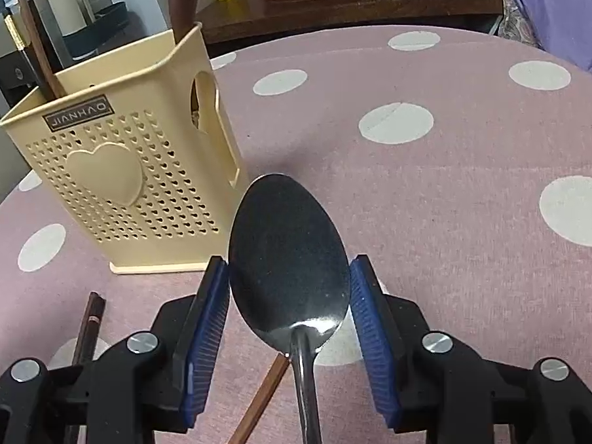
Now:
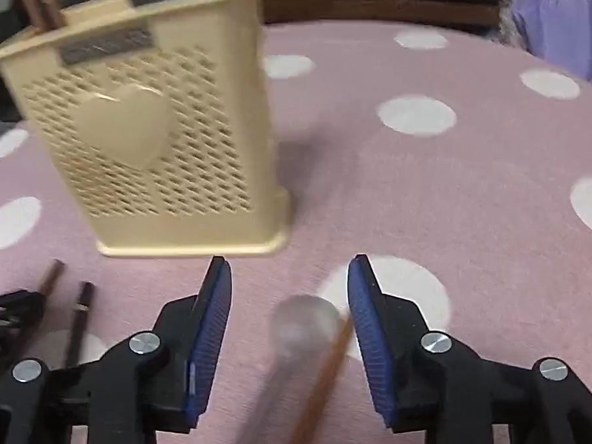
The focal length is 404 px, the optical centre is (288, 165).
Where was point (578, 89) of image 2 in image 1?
[569, 77]
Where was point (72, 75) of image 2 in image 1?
[57, 136]
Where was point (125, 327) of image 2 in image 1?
[126, 333]
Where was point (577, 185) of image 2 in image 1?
[550, 185]
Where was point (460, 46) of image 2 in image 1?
[451, 42]
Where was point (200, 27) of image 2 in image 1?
[144, 94]
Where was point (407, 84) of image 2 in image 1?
[392, 90]
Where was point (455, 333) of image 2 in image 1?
hidden
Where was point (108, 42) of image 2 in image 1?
[78, 111]
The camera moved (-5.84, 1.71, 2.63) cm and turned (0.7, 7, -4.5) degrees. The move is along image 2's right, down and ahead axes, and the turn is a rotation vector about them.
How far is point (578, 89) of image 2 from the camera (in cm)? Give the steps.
Match in image 1: (569, 77)
Lens distortion: too large to triangulate
Estimated depth ≈ 35.4 cm
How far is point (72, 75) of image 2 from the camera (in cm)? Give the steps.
Match in image 1: (57, 136)
Lens distortion: too large to triangulate
Estimated depth ≈ 17.2 cm
